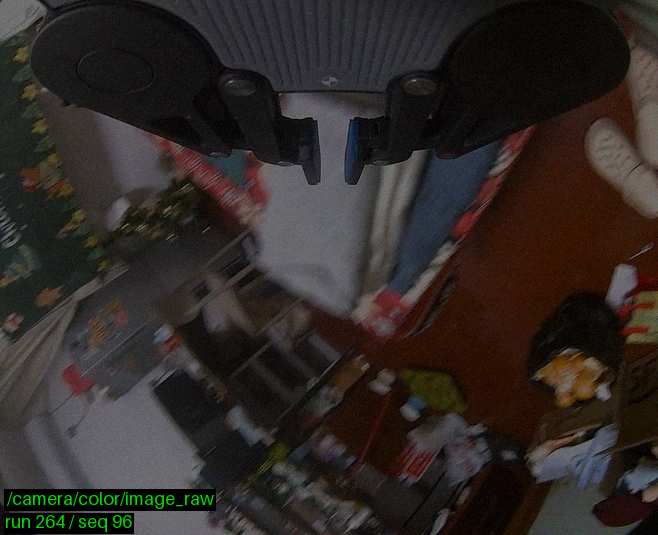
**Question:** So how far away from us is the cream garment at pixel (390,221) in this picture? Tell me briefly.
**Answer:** Around 0.251 metres.

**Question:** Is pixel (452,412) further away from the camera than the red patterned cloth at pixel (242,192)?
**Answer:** yes

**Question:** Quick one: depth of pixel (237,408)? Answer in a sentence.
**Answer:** Pixel (237,408) sits about 1.430 metres away.

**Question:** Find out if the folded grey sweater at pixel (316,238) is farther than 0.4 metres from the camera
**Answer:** no

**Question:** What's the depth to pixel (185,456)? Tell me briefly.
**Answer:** Estimated at 1.528 metres.

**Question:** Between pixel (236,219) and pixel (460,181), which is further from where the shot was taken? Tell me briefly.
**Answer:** Pixel (236,219), I'd say.

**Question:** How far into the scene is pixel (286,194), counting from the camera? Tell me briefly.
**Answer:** Roughly 0.260 metres.

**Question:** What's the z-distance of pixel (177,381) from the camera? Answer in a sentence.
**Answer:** The camera is 1.855 metres from pixel (177,381).

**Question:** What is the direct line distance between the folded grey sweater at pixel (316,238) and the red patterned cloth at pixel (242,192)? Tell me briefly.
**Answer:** Just about 0.332 metres.

